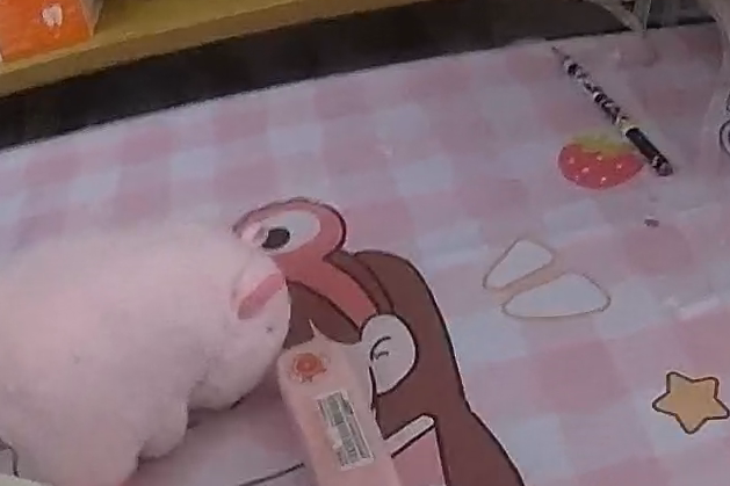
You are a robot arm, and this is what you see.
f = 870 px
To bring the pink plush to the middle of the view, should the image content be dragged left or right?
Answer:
Right.
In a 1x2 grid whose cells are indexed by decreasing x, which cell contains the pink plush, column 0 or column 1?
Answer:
Column 1.
